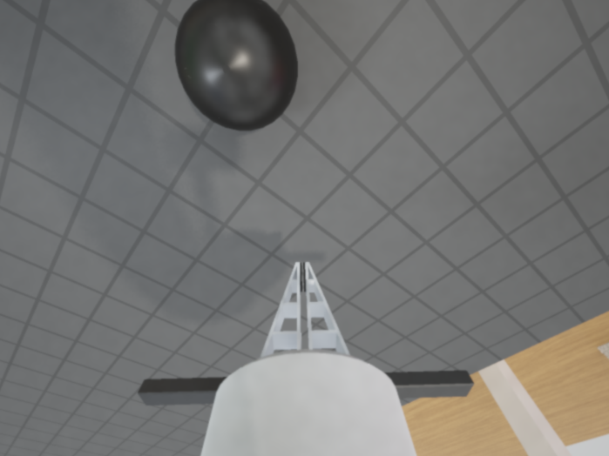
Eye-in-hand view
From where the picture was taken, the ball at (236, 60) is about 11.6 cm away.
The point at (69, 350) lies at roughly 33.7 cm from the camera.
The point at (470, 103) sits 19.0 cm from the camera.
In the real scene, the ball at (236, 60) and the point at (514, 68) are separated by 19.0 cm, point to point.
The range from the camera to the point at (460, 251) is 26.5 cm.
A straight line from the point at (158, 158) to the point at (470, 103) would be 24.3 cm long.
